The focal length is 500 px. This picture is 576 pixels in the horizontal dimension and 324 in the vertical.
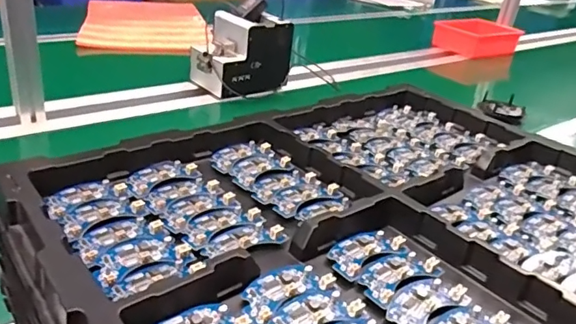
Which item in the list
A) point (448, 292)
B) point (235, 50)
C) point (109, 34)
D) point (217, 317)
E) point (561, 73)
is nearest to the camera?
point (217, 317)

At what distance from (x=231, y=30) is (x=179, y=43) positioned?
0.386 m

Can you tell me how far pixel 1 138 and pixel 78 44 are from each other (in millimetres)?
468

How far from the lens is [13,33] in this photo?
2.351 ft

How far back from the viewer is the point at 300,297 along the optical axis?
1.018ft

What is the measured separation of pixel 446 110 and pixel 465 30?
104.8 cm

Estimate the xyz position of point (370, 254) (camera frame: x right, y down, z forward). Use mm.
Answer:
(58, 65, 357)

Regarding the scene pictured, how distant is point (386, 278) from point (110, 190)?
0.707ft

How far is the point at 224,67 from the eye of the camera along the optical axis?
95.0 centimetres

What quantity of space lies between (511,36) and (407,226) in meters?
1.340

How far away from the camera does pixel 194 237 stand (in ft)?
1.141

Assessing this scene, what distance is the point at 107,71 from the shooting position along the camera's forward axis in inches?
49.82

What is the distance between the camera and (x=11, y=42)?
0.724m

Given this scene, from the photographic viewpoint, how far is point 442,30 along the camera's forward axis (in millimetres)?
1574

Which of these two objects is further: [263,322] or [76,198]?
[76,198]

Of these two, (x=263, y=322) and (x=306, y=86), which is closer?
(x=263, y=322)

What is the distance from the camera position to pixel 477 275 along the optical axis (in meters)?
0.354

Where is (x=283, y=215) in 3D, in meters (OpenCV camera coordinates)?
(-0.004, 0.042, 0.391)

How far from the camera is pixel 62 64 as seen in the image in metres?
1.187

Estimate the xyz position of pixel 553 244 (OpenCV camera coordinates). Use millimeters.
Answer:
(203, 63, 394)

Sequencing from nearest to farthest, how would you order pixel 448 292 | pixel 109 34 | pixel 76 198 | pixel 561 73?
pixel 448 292 < pixel 76 198 < pixel 109 34 < pixel 561 73

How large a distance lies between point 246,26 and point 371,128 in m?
0.528

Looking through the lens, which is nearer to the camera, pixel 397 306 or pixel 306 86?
pixel 397 306
